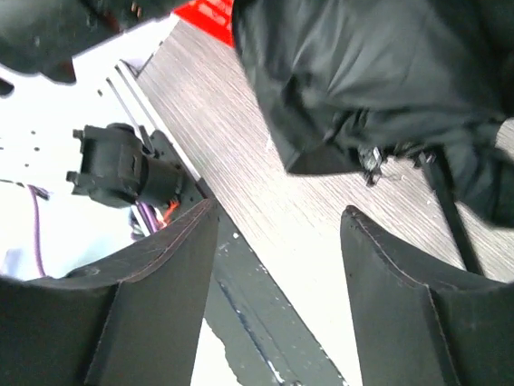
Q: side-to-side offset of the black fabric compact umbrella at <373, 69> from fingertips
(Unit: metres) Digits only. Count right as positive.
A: +0.030
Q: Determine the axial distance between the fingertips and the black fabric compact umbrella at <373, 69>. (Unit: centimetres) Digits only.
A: 1.1
